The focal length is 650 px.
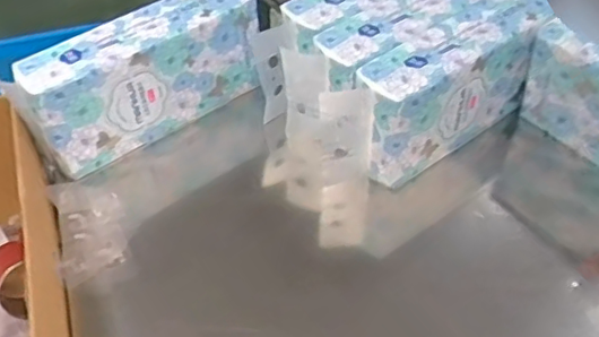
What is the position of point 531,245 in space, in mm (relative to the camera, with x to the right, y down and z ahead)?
(297, 99, 833)

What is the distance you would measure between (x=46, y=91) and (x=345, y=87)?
0.379 metres

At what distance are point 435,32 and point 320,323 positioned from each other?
41.0 cm

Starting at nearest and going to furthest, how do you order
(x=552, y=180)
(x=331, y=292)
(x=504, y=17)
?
(x=331, y=292), (x=504, y=17), (x=552, y=180)

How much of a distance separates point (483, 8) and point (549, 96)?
6.01 inches

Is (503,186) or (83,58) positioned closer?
(83,58)

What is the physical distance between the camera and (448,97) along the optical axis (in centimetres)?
84.8

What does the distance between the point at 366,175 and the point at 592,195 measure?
0.320 m

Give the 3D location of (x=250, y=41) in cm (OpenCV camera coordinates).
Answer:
(-7.3, -18.7, 97.0)

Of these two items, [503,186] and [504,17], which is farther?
[503,186]

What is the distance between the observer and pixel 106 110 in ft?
2.915

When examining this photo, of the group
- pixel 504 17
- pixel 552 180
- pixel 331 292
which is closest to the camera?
pixel 331 292

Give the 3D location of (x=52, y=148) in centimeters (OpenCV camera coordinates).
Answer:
(-33.8, -2.7, 89.0)

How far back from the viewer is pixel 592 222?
0.939m

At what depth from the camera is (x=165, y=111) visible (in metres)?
0.960

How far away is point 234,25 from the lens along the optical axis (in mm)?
942

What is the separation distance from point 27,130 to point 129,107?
0.456ft

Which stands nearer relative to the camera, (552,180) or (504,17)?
(504,17)

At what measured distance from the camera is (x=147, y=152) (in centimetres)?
97.7

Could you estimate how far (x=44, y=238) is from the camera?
79.5 centimetres

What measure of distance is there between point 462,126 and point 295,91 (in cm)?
24.1

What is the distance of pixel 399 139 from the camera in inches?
33.42

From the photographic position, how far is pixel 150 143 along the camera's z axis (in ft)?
3.194
